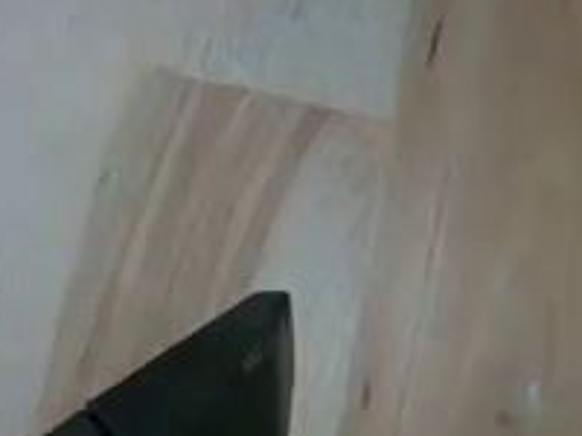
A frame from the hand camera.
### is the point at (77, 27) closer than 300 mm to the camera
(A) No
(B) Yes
B

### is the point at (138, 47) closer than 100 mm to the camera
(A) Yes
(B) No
B

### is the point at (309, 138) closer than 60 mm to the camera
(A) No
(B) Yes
A

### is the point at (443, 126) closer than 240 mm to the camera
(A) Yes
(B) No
A

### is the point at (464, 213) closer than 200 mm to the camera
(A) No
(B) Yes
B

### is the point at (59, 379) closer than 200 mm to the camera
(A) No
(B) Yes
B

